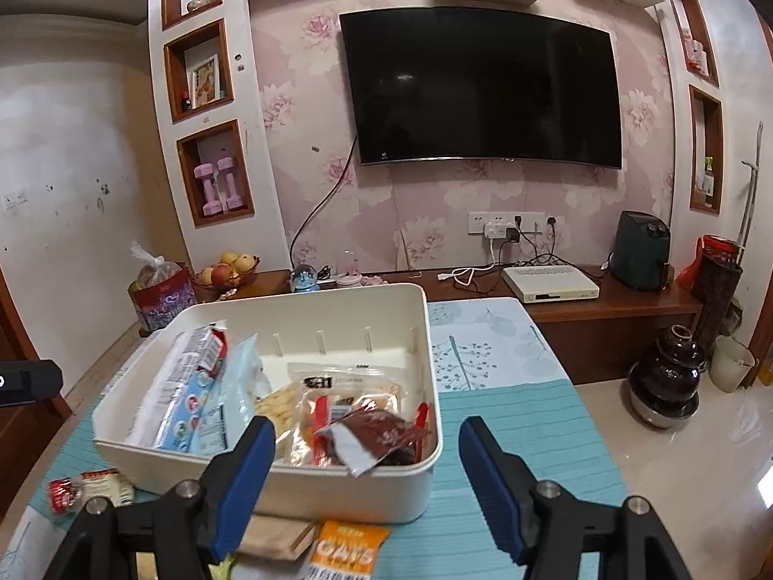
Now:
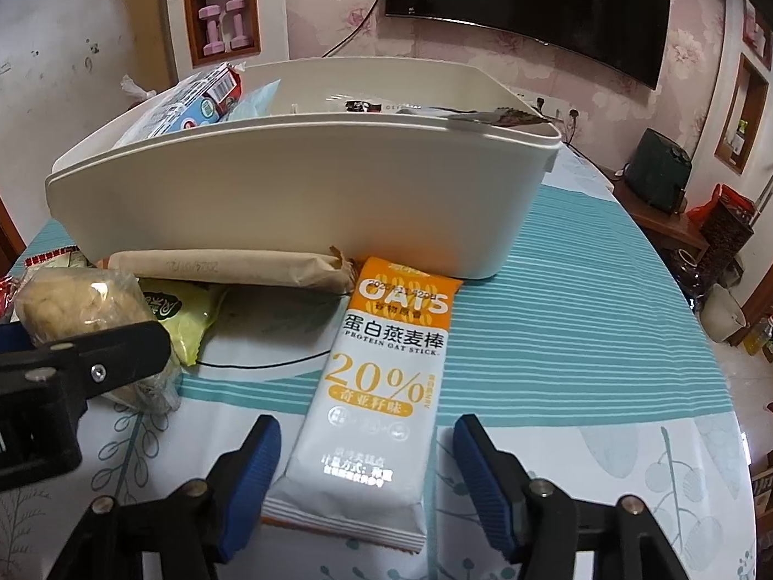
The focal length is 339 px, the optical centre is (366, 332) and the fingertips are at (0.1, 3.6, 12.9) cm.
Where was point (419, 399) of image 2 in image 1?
out of view
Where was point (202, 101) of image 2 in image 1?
[197, 375]
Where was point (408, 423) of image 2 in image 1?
out of view
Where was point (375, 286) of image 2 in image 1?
[327, 546]
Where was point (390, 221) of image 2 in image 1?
[332, 507]
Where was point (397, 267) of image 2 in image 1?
[343, 529]
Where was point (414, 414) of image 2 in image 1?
out of view
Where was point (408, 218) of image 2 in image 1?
[342, 506]
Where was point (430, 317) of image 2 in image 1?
[360, 566]
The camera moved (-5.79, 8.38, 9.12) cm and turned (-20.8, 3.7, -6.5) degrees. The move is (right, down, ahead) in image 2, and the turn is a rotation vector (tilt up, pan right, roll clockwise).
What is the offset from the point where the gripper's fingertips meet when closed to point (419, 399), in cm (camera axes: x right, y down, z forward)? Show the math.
In image 1: out of view, so can't triangulate
Depth by eye ≈ 11.4 cm
Right of the camera = (x - centre x) * depth / focal length = (419 - 366) * 11.4 / 339 = 1.8 cm
Down from the camera = (y - centre y) * depth / focal length = (399 - 332) * 11.4 / 339 = 2.3 cm
Offset = (right, down, depth) - fingertips = (1.8, 2.3, 11.4) - (0.1, 3.6, 12.9) = (1.7, -1.3, -1.5) cm
Is that point where the fingertips would close? maybe
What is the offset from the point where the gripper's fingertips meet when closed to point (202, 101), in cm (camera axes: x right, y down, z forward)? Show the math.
In image 1: (197, 375)
Lens distortion: too large to triangulate
Depth by eye ≈ 17.5 cm
Right of the camera ≈ -11.5 cm
Down from the camera ≈ -16.2 cm
Offset = (right, down, depth) - fingertips = (-11.5, -16.2, 17.5) - (0.1, 3.6, 12.9) = (-11.6, -19.8, 4.6) cm
Is that point where the fingertips would close? no
